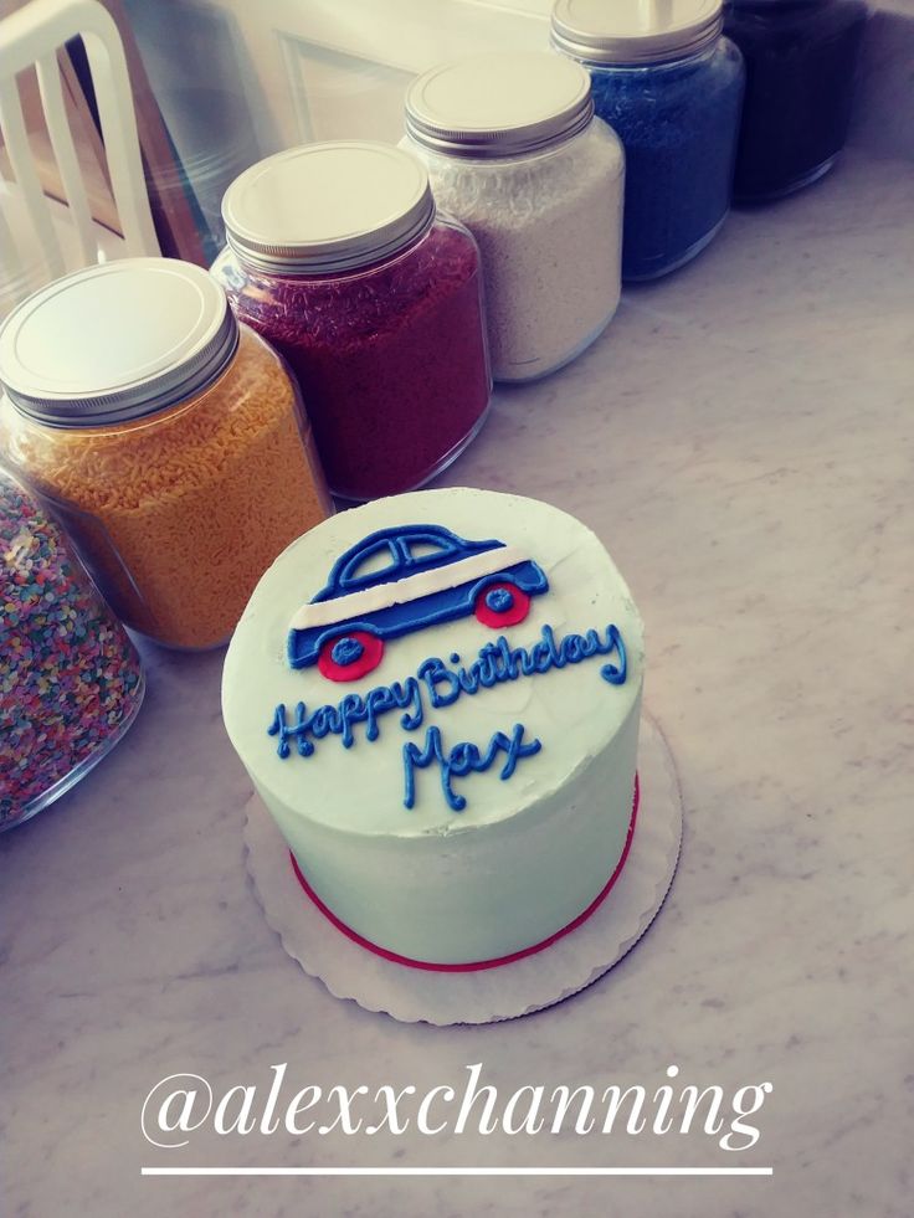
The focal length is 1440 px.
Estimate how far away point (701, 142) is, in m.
0.916
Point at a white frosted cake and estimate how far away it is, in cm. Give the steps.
Pixel: (442, 720)
Opposite edges: (416, 493), (476, 966)
Apparent size = √((476 - 416)² + (966 - 493)²) = 477 px
True size ≈ 21.6 cm
Distance from the camera = focal length · true size / apparent size = 1440 · 21.6 / 477 = 65.2 cm
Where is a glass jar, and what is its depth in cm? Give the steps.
Pixel: (361, 307)
Opposite edges: (297, 148), (431, 476)
Apparent size = √((431 - 297)² + (476 - 148)²) = 354 px
True size ≈ 19.4 cm
Distance from the camera = focal length · true size / apparent size = 1440 · 19.4 / 354 = 78.9 cm
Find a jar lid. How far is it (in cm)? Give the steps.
Pixel: (327, 207)
Opposite edges: (225, 222), (431, 193)
Apparent size = √((431 - 225)² + (222 - 193)²) = 208 px
True size ≈ 11.2 cm
Distance from the camera = focal length · true size / apparent size = 1440 · 11.2 / 208 = 77.5 cm
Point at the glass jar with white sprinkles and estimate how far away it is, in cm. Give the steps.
Pixel: (528, 198)
Opposite edges: (488, 56), (570, 359)
Apparent size = √((570 - 488)² + (359 - 56)²) = 314 px
True size ≈ 18.6 cm
Distance from the camera = focal length · true size / apparent size = 1440 · 18.6 / 314 = 85.3 cm
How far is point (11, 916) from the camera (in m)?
0.740
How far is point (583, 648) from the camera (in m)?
0.652
